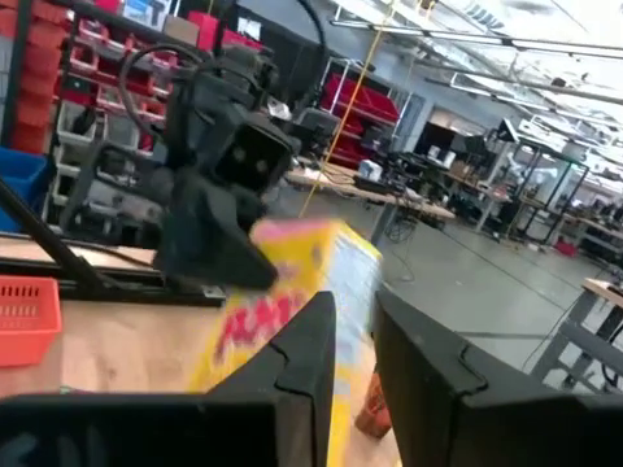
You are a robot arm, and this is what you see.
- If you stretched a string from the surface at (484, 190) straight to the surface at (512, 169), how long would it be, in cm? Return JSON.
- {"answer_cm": 41}
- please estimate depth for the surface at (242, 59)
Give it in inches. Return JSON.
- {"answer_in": 13}
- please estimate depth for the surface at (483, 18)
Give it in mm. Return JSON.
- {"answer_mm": 4582}
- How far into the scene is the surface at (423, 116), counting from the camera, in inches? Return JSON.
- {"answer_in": 209}
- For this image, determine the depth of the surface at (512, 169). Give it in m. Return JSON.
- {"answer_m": 5.28}
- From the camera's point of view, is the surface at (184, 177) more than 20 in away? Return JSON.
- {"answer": false}
